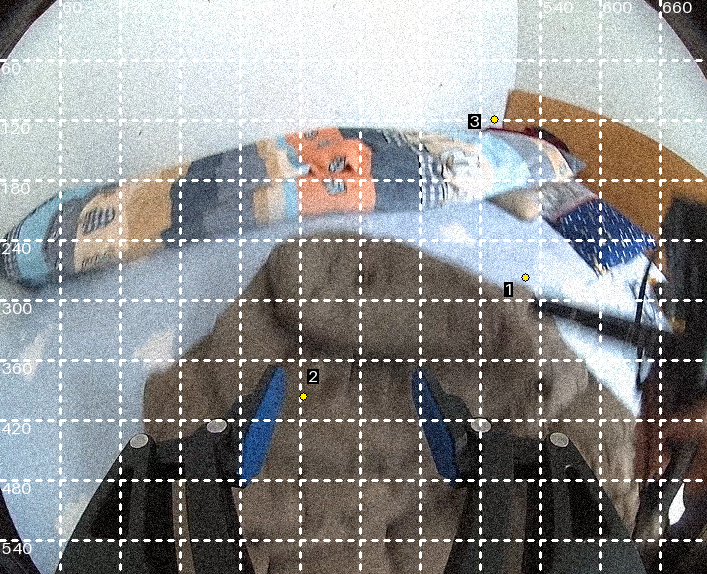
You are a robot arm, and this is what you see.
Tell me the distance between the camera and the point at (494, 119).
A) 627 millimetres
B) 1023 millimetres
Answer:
B) 1023 millimetres
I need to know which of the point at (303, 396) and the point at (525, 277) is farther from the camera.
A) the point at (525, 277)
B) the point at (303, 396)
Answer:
A) the point at (525, 277)
